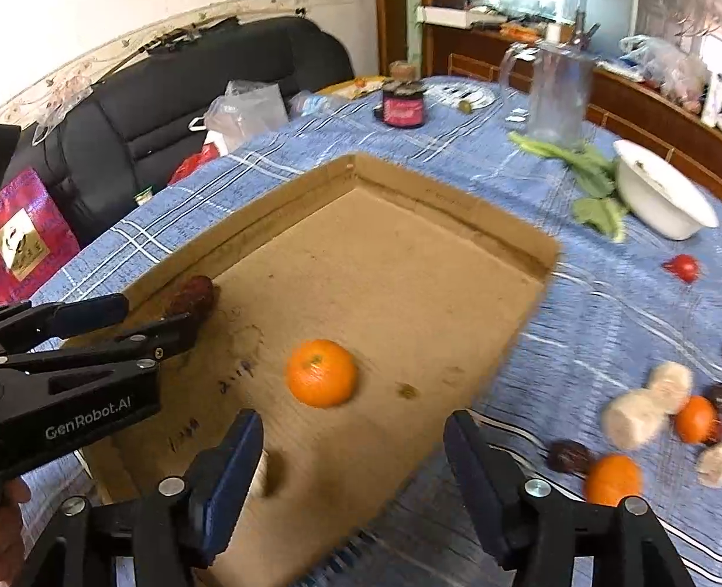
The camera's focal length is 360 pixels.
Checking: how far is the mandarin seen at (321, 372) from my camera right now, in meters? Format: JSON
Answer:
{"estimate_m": 0.172}
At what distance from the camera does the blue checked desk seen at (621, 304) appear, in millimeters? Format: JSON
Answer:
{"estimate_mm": 232}
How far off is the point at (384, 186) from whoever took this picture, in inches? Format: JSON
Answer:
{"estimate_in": 12.4}
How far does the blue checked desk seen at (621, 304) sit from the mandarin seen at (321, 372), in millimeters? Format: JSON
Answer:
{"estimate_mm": 238}
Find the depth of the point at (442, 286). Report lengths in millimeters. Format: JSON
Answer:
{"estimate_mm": 247}
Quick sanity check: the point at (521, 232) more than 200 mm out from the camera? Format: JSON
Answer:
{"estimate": true}
